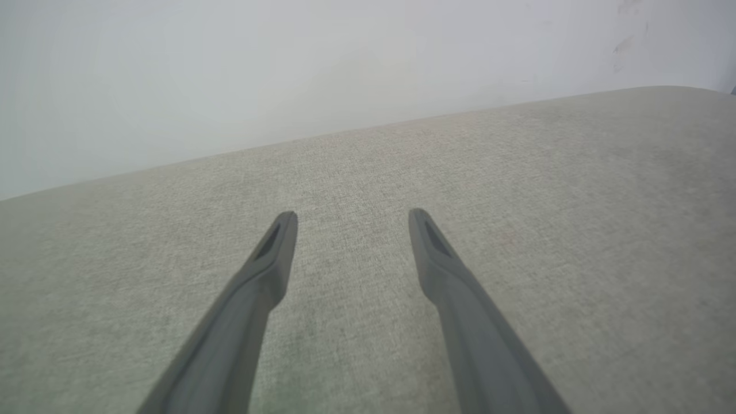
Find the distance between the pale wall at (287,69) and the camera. Approximately 17.3 inches
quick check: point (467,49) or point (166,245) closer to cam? Point (166,245)
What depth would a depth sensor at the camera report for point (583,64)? Approximately 22.2 inches
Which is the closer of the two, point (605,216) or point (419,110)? Point (605,216)
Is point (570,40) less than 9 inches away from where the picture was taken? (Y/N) N
